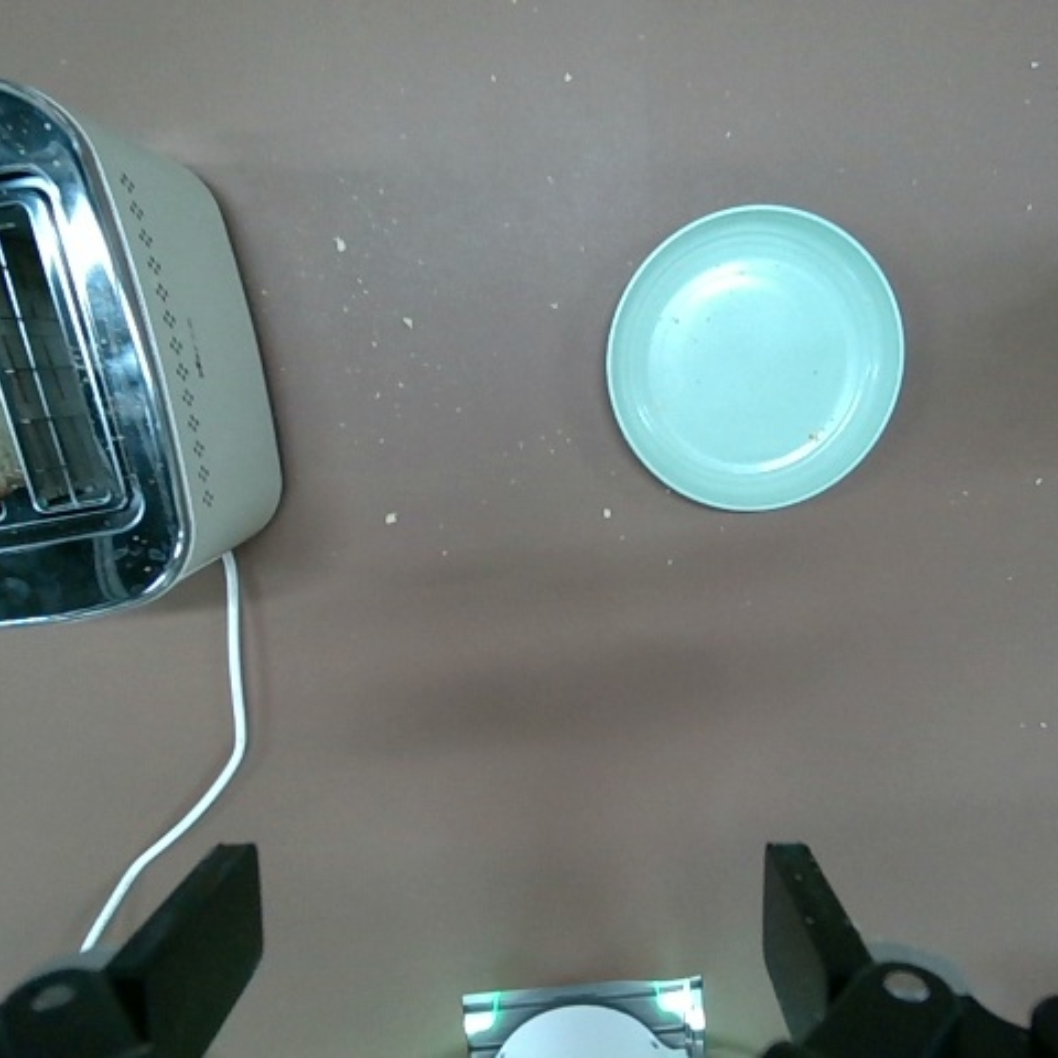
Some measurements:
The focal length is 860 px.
### Tell me the distance between the blue plate at column 754, row 353 and the toaster at column 73, row 252. Report lengths in meters.
0.399 m

### Quick check: width of the blue plate at column 754, row 353, in meters?
0.195 m

### Could you estimate how far the toaster is from the camera, in meters?
0.383 m

